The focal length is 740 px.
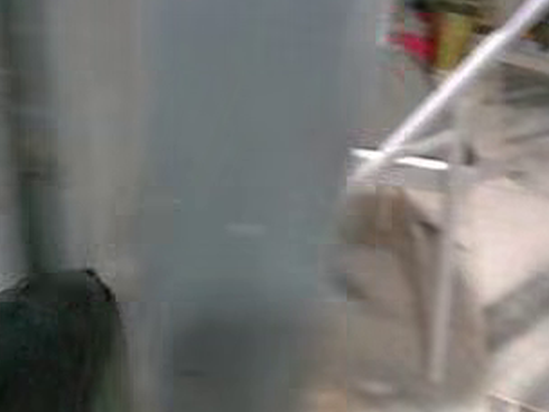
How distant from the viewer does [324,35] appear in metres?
0.090

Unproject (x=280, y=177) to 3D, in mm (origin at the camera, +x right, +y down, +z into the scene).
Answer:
(1, -4, 99)

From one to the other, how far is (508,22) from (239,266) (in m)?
0.789

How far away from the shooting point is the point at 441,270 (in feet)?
3.264

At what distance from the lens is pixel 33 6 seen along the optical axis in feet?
0.294

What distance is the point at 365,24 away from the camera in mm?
92

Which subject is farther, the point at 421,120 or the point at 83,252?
the point at 421,120

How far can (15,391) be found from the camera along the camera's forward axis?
0.229 ft

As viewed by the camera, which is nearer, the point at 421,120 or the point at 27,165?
the point at 27,165

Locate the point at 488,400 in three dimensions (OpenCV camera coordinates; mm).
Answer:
(338, 307, 1118)

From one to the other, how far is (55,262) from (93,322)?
15 mm

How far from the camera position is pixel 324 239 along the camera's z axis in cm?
10.5

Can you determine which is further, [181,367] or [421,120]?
[421,120]

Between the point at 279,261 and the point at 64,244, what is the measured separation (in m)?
0.030

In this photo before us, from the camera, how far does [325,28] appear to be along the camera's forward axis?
0.090 metres

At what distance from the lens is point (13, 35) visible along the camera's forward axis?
0.307 feet

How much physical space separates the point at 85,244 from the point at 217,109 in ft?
0.097

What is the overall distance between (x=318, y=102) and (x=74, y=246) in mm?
40

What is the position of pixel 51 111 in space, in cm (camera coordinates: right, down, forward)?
(-2.8, -1.2, 9.6)

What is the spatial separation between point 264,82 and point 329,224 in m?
0.024

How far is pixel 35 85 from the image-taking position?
9.6cm
